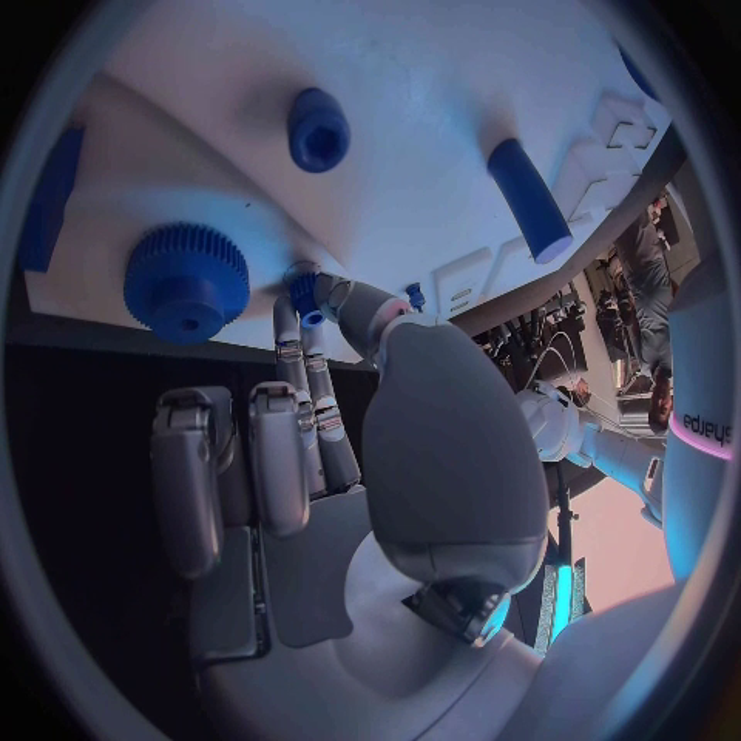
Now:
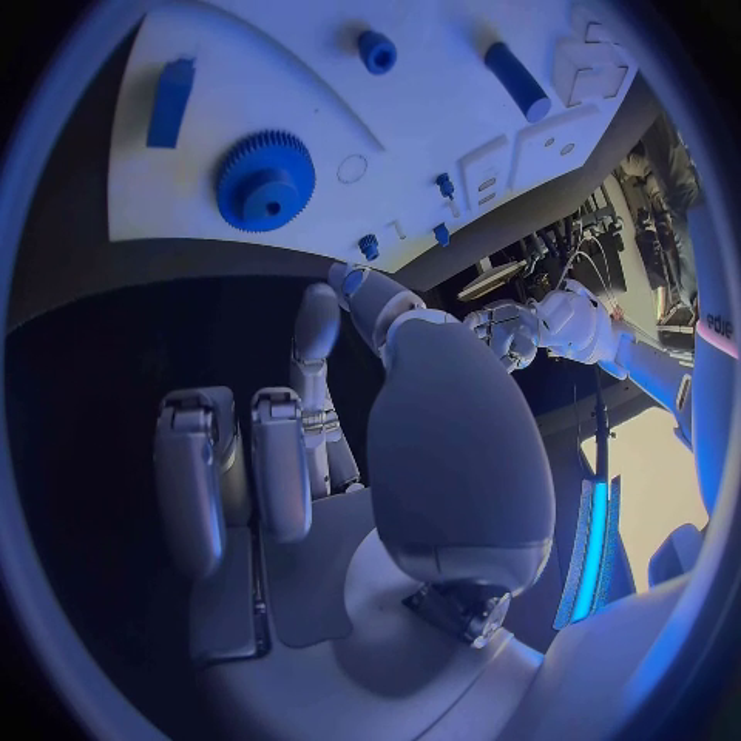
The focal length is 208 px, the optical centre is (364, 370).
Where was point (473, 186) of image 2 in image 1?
[446, 296]
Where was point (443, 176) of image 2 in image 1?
[414, 286]
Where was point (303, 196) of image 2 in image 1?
[230, 310]
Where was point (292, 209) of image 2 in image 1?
[216, 324]
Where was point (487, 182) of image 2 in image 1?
[461, 293]
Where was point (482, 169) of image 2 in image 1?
[458, 281]
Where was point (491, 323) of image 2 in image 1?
hidden
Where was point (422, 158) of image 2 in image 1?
[390, 267]
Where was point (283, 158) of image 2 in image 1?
[200, 265]
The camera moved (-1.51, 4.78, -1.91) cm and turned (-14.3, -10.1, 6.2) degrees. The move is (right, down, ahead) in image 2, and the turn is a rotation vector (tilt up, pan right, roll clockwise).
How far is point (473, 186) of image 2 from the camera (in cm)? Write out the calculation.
In image 1: (446, 296)
Lens distortion: too large to triangulate
Estimated depth ≈ 17.8 cm
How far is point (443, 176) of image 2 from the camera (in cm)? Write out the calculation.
In image 1: (414, 286)
Lens distortion: too large to triangulate
Estimated depth ≈ 16.3 cm
